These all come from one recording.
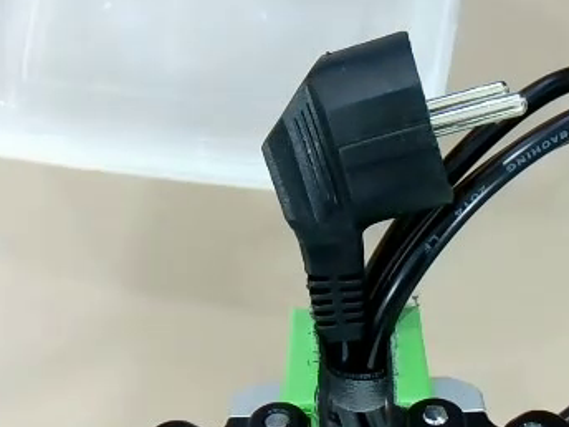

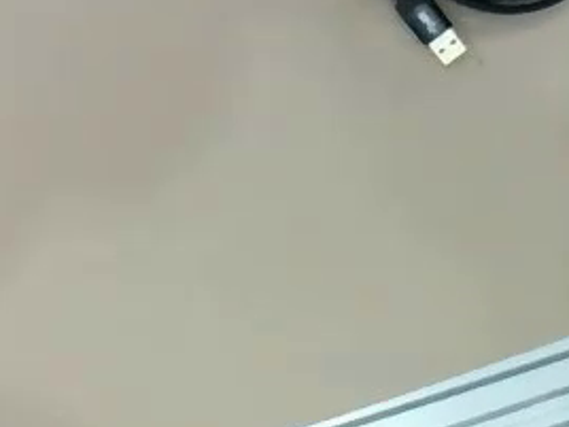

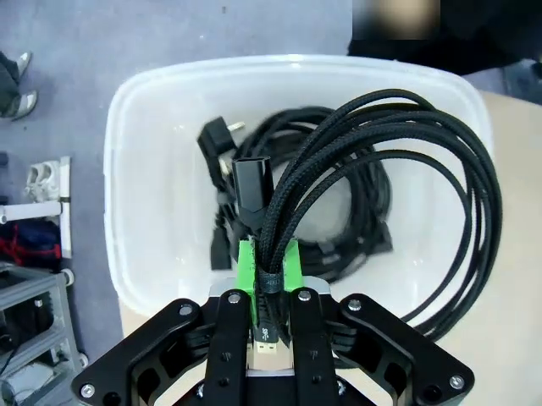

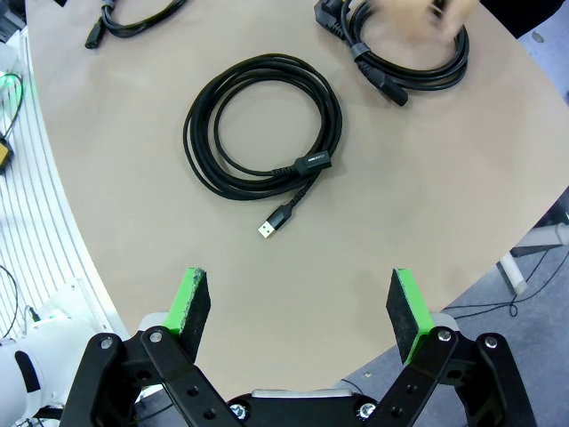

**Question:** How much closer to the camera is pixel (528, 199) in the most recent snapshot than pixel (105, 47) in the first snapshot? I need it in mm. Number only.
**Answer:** 114

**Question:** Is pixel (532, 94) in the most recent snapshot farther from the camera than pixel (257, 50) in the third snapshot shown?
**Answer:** nope

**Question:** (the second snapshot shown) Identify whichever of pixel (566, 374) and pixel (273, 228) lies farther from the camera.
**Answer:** pixel (566, 374)

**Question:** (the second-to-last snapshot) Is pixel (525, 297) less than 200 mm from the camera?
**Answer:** nope

